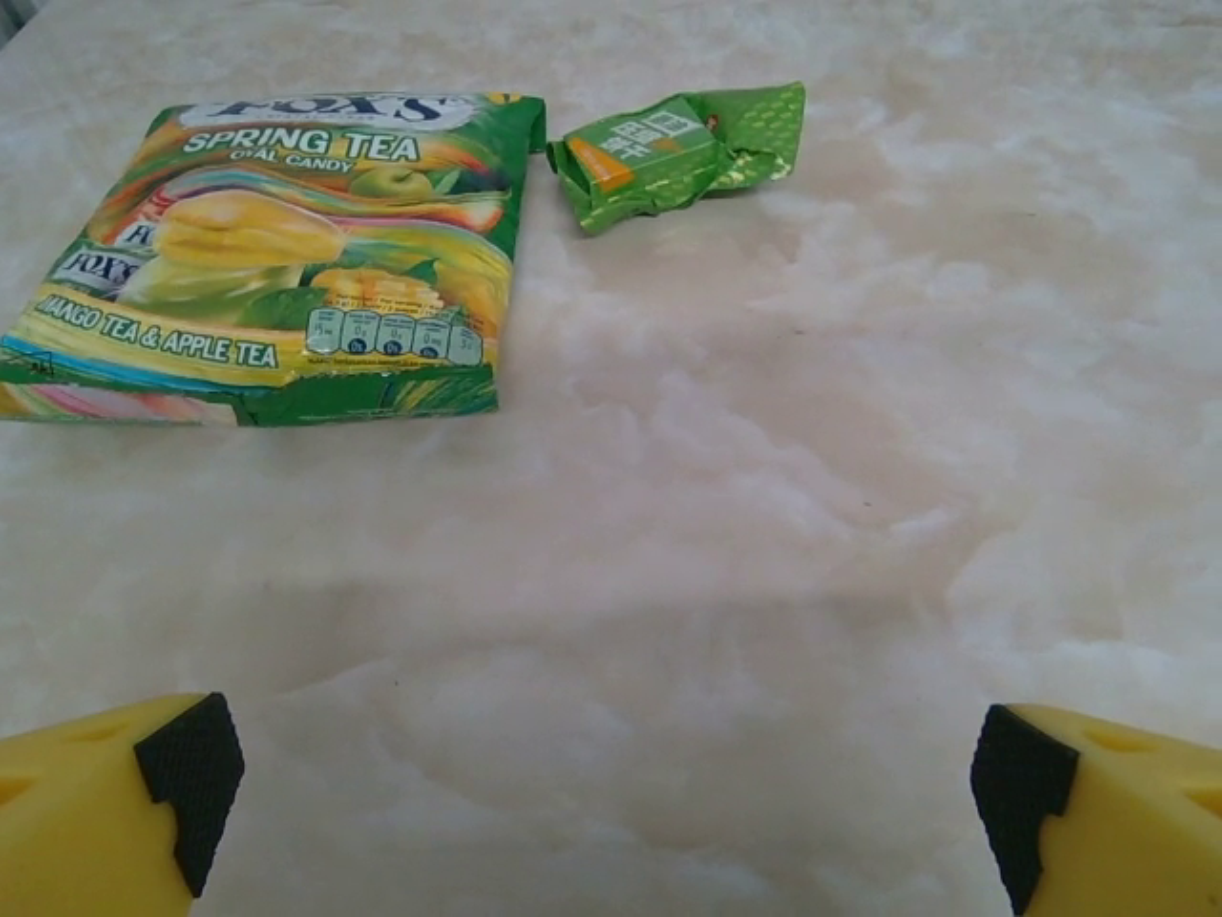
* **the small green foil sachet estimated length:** 0.076 m
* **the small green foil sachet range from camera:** 0.226 m
